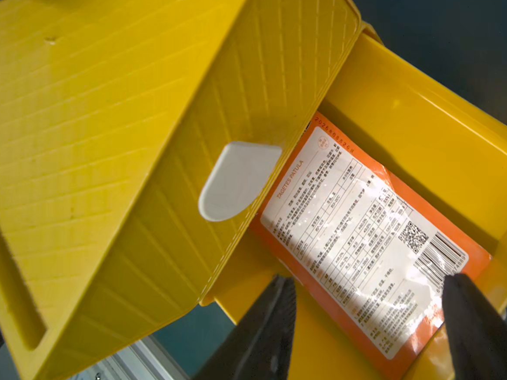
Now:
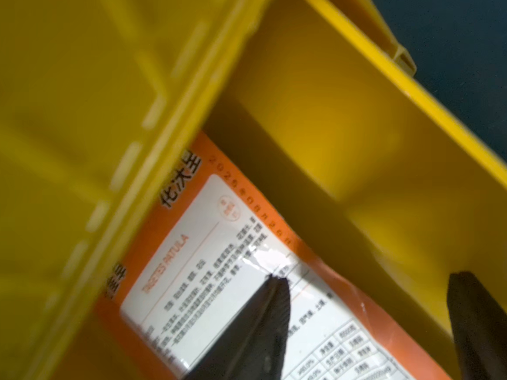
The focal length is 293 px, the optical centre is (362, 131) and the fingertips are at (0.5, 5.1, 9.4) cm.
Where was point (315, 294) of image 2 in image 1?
[365, 179]
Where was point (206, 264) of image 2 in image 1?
[312, 173]
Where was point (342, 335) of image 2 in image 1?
[379, 198]
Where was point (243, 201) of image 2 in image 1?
[330, 137]
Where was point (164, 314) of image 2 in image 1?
[288, 208]
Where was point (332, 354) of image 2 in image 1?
[376, 211]
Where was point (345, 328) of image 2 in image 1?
[381, 193]
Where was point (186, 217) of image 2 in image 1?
[302, 151]
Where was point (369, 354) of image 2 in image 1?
[394, 203]
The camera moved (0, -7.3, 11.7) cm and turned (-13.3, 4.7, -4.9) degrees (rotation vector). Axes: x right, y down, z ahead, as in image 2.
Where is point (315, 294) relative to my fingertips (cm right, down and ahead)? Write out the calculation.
Same point in image 1: (365, 179)
Lens distortion: small
Without the rotation = (365, 179) rotated by (13.3, -4.7, 4.9) degrees = (340, 110)
Disparity in y = 110 - 294 = -184 px
Pixels from centre = 110 - 131 = -21 px
Depth = (focal length * move down - pixels from centre * move ahead) / disparity = (293 * (-7.3) - (-21) * 11.7) / (-184) = (-2138.9 - (-245.7)) / (-184) = -1893.2 / (-184) = 10.3 cm
Right of the camera ~ -1.7 cm
Down from the camera ~ 5.4 cm
Offset = (right, down, depth) - fingertips = (-1.7, 5.4, 10.3) - (0.5, 5.1, 9.4) = (-2.2, 0.3, 0.9) cm
Is that point where the fingertips would close? maybe
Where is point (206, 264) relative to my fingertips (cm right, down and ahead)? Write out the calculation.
Same point in image 1: (312, 173)
Lens distortion: small
Without the rotation = (312, 173) rotated by (13.3, -4.7, 4.9) degrees = (287, 99)
Disparity in y = 99 - 264 = -165 px
Pixels from centre = 99 - 131 = -32 px
Depth = (focal length * move down - pixels from centre * move ahead) / disparity = (293 * (-7.3) - (-32) * 11.7) / (-165) = (-2138.9 - (-374.4)) / (-165) = -1764.5 / (-165) = 10.7 cm
Right of the camera ~ -5.7 cm
Down from the camera ~ 4.6 cm
Offset = (right, down, depth) - fingertips = (-5.7, 4.6, 10.7) - (0.5, 5.1, 9.4) = (-6.2, -0.5, 1.3) cm
Is that point where the fingertips would close? no
